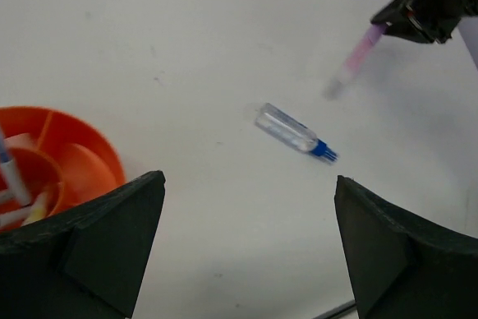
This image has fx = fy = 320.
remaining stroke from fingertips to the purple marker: 339mm.
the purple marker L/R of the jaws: Right.
